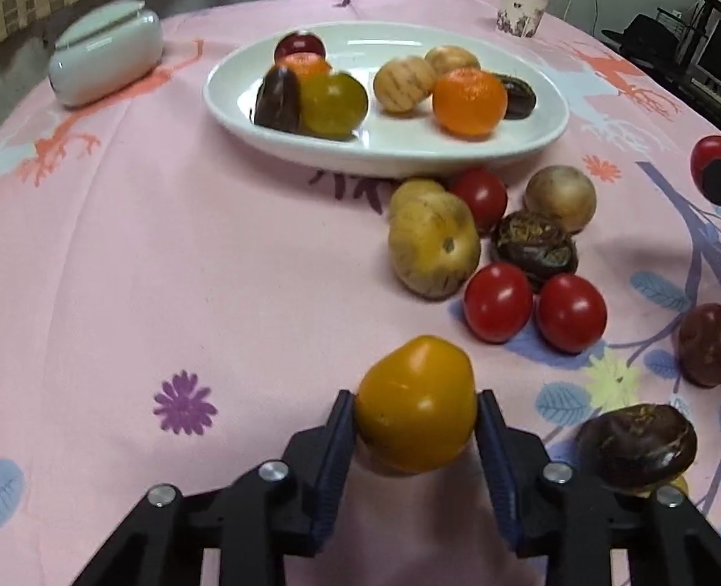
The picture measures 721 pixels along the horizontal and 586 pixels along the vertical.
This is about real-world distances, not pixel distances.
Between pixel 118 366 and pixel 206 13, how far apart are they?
22.12 inches

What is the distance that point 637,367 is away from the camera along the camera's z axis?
138 mm

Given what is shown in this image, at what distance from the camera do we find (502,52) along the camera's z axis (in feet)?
0.912

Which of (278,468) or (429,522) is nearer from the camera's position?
(278,468)

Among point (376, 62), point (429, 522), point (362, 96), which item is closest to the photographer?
point (429, 522)

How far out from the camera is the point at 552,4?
87.5 cm

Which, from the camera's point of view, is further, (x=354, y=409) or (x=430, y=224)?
(x=430, y=224)

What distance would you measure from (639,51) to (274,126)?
4.433ft

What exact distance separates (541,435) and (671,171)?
28.6 centimetres

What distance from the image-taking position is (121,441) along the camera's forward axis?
0.117 metres

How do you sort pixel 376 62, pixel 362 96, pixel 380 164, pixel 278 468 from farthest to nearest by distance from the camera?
pixel 376 62 > pixel 362 96 > pixel 380 164 > pixel 278 468

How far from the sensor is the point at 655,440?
0.088 meters

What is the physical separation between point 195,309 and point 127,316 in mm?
35

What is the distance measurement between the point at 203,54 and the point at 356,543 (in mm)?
437

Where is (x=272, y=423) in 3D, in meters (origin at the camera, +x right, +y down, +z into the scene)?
(-0.032, 0.045, 0.127)

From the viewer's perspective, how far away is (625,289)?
0.541ft

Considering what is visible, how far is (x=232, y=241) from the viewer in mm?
176

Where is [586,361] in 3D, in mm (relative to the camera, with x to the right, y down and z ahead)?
(95, 29, 140)

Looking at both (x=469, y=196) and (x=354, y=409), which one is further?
(x=469, y=196)

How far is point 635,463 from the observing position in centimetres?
8.7

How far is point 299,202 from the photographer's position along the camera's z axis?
192 mm

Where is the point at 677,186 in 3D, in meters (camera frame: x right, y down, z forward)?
(0.260, -0.093, 0.230)

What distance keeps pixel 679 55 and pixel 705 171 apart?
163.1 cm
